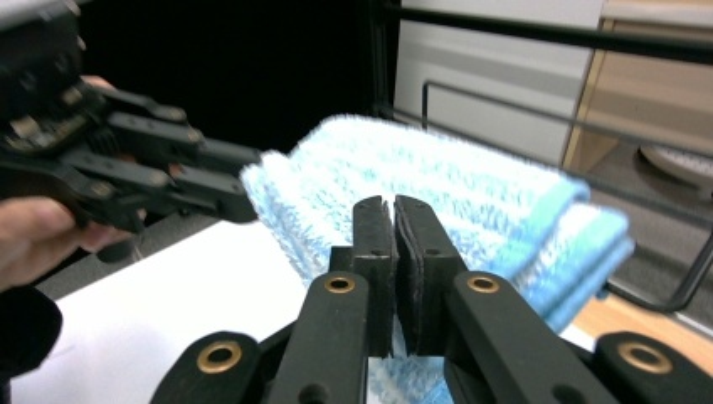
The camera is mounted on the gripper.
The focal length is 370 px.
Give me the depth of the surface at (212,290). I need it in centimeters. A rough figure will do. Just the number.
48
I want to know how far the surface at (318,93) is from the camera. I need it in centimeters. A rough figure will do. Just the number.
156
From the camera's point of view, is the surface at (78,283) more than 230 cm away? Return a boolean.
false
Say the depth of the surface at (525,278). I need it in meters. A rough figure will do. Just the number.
0.10
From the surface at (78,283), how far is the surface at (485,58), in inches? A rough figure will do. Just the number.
69
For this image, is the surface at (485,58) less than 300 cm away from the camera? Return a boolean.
true
